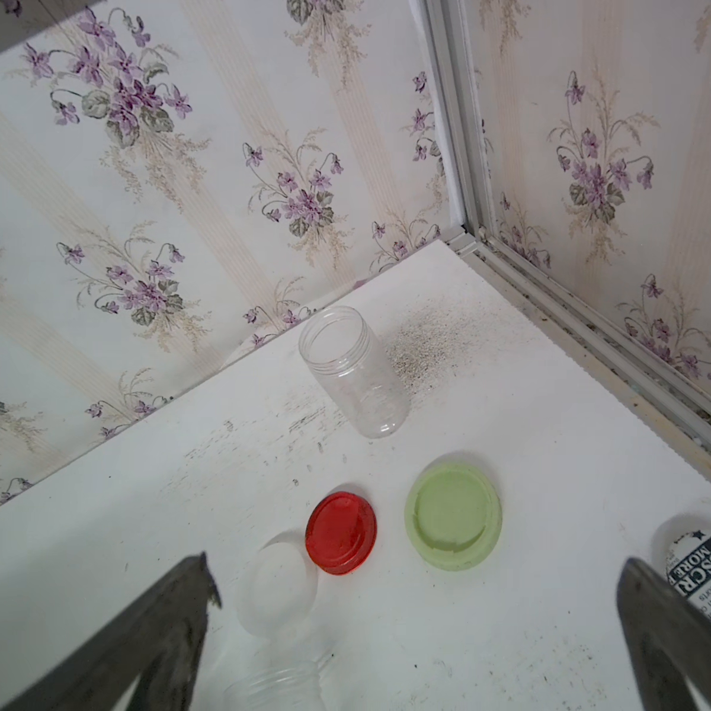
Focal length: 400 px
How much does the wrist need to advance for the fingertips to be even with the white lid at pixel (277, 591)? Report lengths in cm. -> Close to 15.4 centimetres.
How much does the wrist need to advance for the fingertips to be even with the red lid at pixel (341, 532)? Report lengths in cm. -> Close to 18.1 centimetres.
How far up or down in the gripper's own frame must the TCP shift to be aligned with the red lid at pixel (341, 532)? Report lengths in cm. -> The gripper's vertical error to the red lid at pixel (341, 532), expressed in its own frame, is 19.6 centimetres down.
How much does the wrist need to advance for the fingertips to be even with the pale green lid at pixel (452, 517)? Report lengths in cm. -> Close to 17.8 centimetres.
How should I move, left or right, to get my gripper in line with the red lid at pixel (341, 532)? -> From what I can see, left.
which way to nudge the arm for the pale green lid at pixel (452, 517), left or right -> Right.
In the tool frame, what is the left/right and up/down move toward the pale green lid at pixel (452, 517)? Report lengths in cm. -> It's 3.3 centimetres right and 17.5 centimetres down in the gripper's frame.
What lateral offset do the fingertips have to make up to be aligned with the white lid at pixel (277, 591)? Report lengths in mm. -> It's 114 millimetres left.
